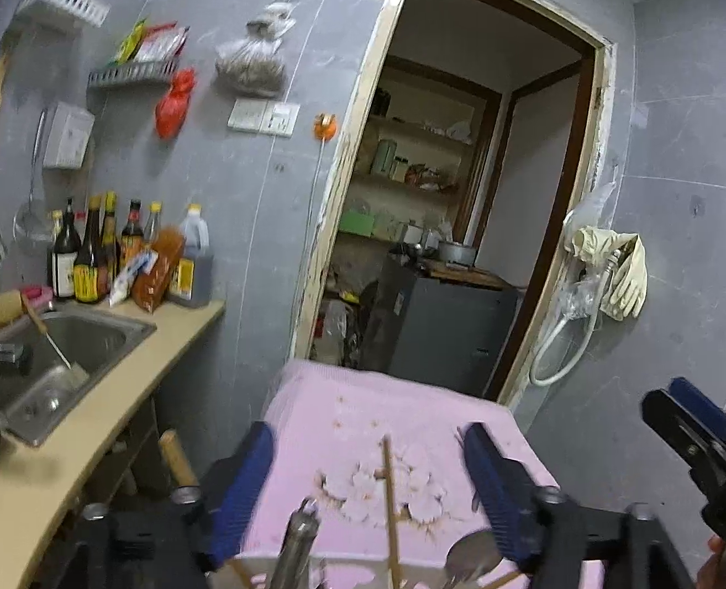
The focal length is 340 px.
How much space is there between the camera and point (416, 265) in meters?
1.449

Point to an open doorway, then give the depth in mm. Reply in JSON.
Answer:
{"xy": [457, 204], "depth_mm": 2110}

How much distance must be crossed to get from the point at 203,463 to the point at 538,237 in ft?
5.293

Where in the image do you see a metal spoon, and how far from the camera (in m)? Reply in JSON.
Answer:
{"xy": [463, 563], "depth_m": 0.164}

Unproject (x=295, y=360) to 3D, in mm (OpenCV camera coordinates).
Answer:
(-141, 136, 688)

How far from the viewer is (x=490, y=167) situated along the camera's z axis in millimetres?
1930

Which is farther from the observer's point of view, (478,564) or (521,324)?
(521,324)

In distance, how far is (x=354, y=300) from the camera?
80.85 inches

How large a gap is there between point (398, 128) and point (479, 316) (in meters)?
1.352

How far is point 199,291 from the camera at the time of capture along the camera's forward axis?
30.66 inches

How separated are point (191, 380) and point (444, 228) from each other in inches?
66.18

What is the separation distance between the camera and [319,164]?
0.805m

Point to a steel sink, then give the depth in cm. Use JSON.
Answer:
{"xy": [76, 342], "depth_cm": 57.5}

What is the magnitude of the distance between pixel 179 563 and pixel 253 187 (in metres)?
0.857

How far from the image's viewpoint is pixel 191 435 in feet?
3.161

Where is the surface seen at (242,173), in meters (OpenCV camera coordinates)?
(-0.301, -0.315, 0.789)

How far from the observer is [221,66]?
0.622 m

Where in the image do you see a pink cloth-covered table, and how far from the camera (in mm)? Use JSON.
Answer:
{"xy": [374, 425], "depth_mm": 530}

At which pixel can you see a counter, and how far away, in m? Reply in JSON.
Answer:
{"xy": [98, 425], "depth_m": 0.334}

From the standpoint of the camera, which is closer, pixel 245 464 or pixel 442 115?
pixel 245 464

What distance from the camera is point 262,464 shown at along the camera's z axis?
98 millimetres

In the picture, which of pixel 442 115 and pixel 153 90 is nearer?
pixel 153 90
